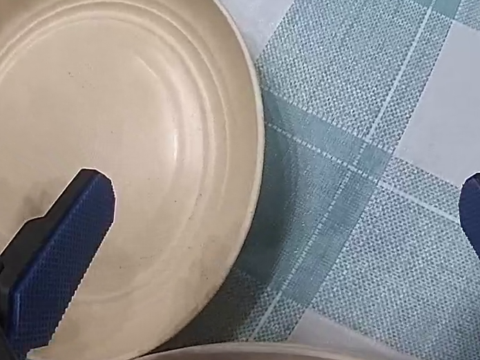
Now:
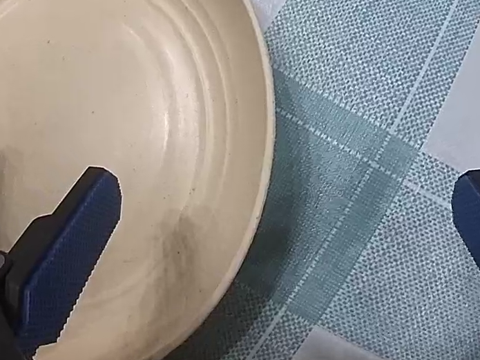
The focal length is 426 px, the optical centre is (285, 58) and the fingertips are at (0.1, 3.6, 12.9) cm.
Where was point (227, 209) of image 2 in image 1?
[226, 210]
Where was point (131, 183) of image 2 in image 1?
[145, 191]
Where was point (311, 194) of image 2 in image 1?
[299, 195]
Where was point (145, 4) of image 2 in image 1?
[152, 37]
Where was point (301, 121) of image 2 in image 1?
[289, 134]
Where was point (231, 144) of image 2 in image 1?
[230, 155]
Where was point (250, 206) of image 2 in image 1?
[244, 207]
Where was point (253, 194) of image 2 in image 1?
[247, 197]
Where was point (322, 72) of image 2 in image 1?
[306, 92]
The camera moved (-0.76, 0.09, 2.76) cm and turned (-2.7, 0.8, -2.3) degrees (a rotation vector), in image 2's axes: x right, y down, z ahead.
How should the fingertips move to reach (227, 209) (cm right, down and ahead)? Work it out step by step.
In image 1: (226, 210)
Lens distortion: small
Without the rotation = (226, 210) rotated by (2.7, -0.8, 2.3) degrees = (215, 185)
Shift in y = 185 − 209 = -24 px
Pixels from centre = 185 − 58 = 127 px
Depth = (focal length × move down − pixels from centre × move ahead) / shift = (426 × 0.09 − 127 × 2.76) / (-24) = (38.34 − 350.52) / (-24) = -312.18 / (-24) = 13.0 cm
Right of the camera ≈ -1.9 cm
Down from the camera ≈ 4.9 cm
From the fingertips = (right, down, depth) − fingertips = (-1.9, 4.9, 13.0) − (0.1, 3.6, 12.9) = (-2.0, 1.3, 0.1) cm
Would the fingertips close on that exact spot? maybe
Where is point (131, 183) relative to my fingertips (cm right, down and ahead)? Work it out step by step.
In image 1: (145, 191)
Lens distortion: noticeable, but triangulation still works here
Without the rotation = (145, 191) rotated by (2.7, -0.8, 2.3) degrees = (135, 164)
Shift in y = 164 − 183 = -19 px
Pixels from centre = 164 − 58 = 106 px
Depth = (focal length × move down − pixels from centre × move ahead) / shift = (426 × 0.09 − 106 × 2.76) / (-19) = (38.34 − 292.56) / (-19) = -254.22 / (-19) = 13.4 cm
Right of the camera ≈ -5.2 cm
Down from the camera ≈ 4.3 cm
From the fingertips = (right, down, depth) − fingertips = (-5.2, 4.3, 13.4) − (0.1, 3.6, 12.9) = (-5.3, 0.7, 0.5) cm
Would the fingertips close on that exact spot? no
